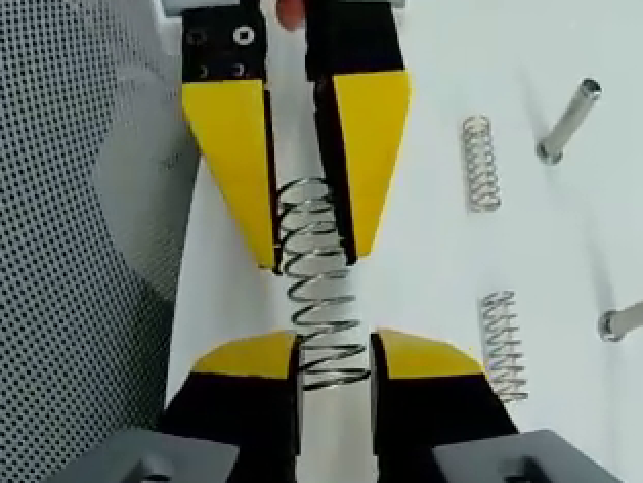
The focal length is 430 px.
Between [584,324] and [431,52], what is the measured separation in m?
0.191

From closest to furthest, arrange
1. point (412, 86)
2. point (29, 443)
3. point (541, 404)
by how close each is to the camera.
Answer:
point (29, 443), point (541, 404), point (412, 86)

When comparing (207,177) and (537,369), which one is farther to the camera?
(207,177)

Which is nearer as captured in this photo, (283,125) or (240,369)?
(240,369)

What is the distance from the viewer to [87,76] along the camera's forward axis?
7.11 inches

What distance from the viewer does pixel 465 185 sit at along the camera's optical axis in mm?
218

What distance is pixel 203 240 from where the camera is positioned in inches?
8.25

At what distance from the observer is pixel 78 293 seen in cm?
17.7

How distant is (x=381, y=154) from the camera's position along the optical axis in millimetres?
108

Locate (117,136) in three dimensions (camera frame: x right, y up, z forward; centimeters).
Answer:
(-10.7, 5.1, 20.4)

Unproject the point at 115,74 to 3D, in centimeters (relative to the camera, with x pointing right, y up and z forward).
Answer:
(-11.1, 8.4, 20.0)

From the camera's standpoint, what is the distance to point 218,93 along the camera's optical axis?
3.97 inches

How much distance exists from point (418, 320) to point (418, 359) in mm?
95

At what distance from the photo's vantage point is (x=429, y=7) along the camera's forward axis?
0.900 ft

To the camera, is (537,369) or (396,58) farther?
(537,369)

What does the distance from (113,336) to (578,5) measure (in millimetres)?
412

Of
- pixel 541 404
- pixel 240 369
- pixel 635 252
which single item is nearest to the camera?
pixel 240 369

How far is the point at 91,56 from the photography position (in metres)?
0.181

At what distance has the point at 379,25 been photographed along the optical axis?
0.108m

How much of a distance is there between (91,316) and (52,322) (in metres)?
0.023

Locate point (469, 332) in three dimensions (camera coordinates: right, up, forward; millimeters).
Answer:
(67, -44, 188)

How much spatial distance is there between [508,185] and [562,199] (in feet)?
0.108
